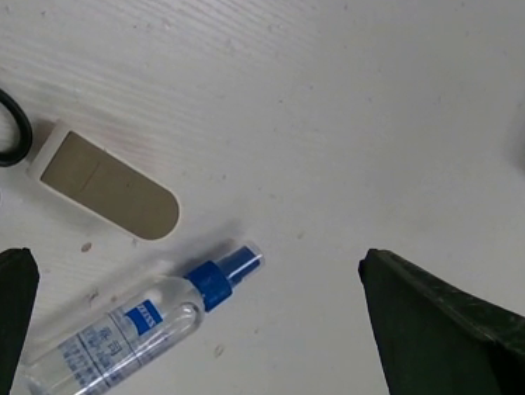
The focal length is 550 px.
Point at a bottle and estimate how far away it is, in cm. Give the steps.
Pixel: (73, 374)
Endpoints: (129, 299), (164, 352)
Apparent span = sqrt((164 - 129)^2 + (352 - 299)^2) = 64 px
Physical span ≈ 3.1 cm
Distance from the camera = focal length * physical span / apparent span = 550 * 3.1 / 64 = 26.6 cm
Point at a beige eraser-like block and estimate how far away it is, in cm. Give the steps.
Pixel: (73, 167)
Endpoints: (42, 147), (172, 230)
Apparent span = sqrt((172 - 42)^2 + (230 - 147)^2) = 154 px
Physical span ≈ 6.4 cm
Distance from the camera = focal length * physical span / apparent span = 550 * 6.4 / 154 = 22.9 cm
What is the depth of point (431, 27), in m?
0.333
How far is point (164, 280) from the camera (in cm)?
28.2
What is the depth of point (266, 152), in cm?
30.0
